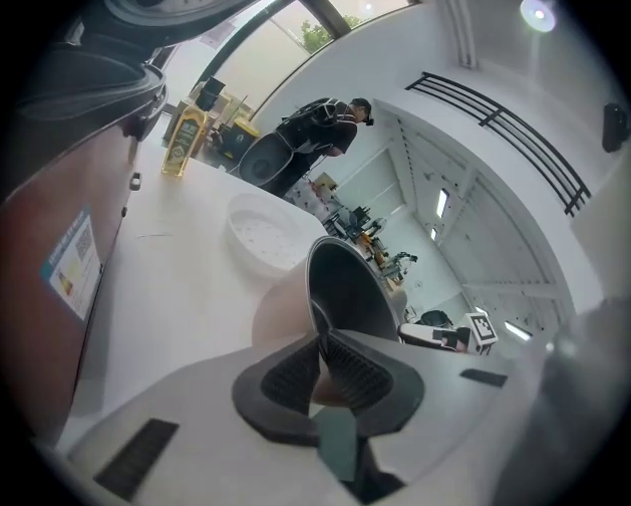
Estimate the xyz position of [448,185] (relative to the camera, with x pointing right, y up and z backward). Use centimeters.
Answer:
(259.8, 134.0, -222.3)

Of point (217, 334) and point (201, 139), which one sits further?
point (201, 139)

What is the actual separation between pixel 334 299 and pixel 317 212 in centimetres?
249.0

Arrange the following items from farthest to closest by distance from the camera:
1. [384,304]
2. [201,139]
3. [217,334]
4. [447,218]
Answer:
[447,218], [201,139], [384,304], [217,334]

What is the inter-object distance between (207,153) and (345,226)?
118.07 inches

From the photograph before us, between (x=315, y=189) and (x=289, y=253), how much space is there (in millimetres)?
2690

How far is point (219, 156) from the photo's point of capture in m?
1.675

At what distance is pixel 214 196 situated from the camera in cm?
29.2

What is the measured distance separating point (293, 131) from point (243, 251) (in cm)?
110.6

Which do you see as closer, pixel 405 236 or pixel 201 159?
pixel 201 159

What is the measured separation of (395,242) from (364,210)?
1935 mm

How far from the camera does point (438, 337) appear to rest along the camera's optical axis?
17.5 centimetres

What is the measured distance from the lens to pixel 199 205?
9.79 inches

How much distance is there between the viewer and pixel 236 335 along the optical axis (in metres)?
0.176

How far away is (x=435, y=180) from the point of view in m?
2.583

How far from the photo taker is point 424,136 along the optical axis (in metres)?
1.888

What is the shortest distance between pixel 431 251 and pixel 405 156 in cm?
326.4

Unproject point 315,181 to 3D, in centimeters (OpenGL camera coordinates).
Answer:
(-0.5, 154.1, -307.0)

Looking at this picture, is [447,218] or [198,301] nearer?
[198,301]

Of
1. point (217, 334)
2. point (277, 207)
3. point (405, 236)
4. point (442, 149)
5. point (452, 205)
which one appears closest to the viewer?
point (217, 334)

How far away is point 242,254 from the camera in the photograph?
245 mm

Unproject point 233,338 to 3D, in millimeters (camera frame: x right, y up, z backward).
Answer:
(-109, -113, -171)

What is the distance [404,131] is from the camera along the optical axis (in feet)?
7.609
